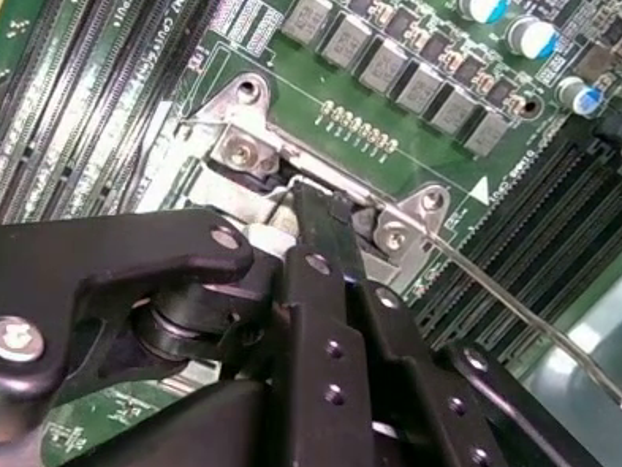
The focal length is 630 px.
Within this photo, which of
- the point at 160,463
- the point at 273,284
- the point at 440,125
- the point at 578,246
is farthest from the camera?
the point at 578,246

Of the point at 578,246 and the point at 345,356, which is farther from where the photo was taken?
the point at 578,246

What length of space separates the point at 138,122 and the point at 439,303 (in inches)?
3.80

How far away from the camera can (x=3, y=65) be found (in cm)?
12.5

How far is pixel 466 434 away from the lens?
0.293ft

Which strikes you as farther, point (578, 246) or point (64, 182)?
point (578, 246)

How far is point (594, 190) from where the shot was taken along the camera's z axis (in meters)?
0.168

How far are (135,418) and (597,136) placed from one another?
15.2 centimetres

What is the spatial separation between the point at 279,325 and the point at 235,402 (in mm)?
22

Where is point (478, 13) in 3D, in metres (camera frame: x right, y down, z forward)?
(0.036, -0.047, 0.140)

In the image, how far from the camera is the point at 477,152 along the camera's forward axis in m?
0.155

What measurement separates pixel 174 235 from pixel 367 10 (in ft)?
0.237

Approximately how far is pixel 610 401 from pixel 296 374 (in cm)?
12.6

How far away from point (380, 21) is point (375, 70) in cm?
1.1

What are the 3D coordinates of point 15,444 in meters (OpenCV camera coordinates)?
(-0.033, 0.024, 0.067)

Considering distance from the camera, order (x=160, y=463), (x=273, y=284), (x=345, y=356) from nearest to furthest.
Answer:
(x=160, y=463)
(x=345, y=356)
(x=273, y=284)

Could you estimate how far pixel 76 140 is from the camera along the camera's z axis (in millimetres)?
149

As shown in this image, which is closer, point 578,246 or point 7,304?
point 7,304

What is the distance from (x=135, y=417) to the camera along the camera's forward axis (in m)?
0.193

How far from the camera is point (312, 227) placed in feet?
0.469

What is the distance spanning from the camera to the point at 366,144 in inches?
6.26

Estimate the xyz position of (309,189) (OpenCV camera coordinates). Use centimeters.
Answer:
(-0.1, -1.1, 15.6)

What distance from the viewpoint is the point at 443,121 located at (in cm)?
15.1
